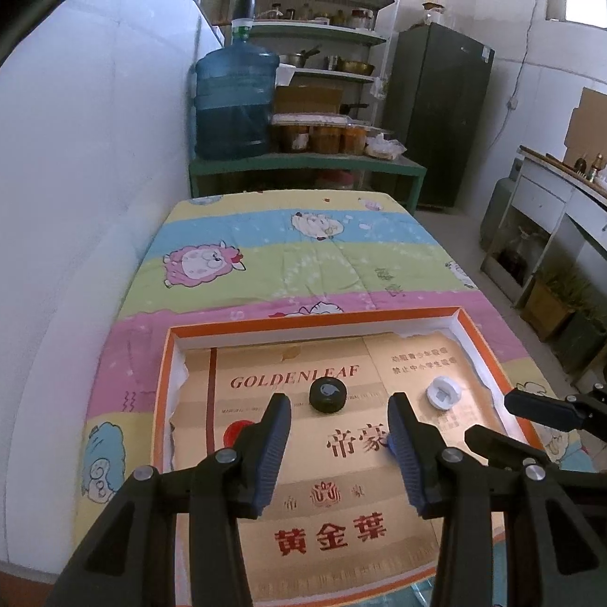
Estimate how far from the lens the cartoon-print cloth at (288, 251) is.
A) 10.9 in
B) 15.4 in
B

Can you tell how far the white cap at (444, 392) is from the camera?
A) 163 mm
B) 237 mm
B

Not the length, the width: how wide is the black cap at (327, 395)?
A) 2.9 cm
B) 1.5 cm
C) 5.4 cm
A

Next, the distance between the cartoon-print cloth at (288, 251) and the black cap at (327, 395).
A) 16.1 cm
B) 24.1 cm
B

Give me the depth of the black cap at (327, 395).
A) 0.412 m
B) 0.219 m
B

